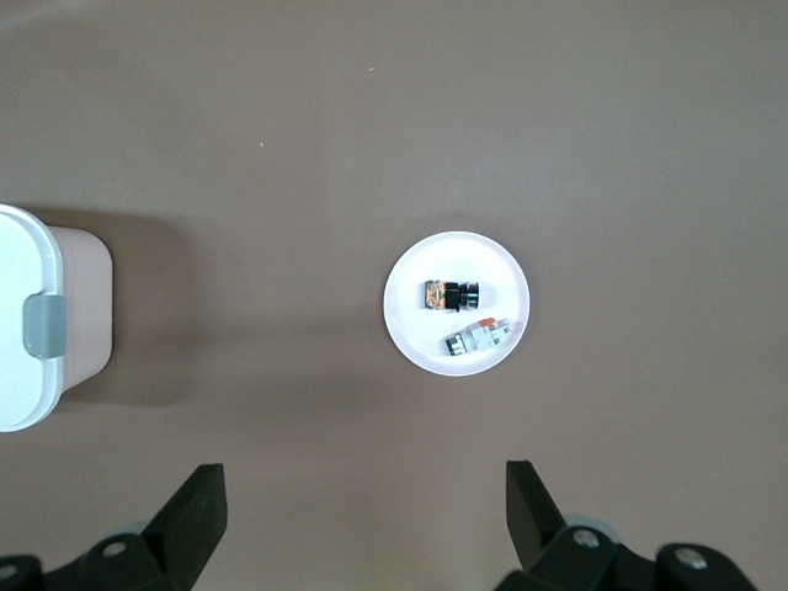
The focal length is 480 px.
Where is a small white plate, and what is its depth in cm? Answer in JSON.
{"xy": [413, 323], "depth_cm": 62.1}
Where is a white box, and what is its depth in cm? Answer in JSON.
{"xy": [25, 265], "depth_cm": 47.1}
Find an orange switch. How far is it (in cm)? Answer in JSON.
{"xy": [451, 296], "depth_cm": 59.7}
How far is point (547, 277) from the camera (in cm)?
61.7
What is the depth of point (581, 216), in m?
0.61
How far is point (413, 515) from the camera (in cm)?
65.6
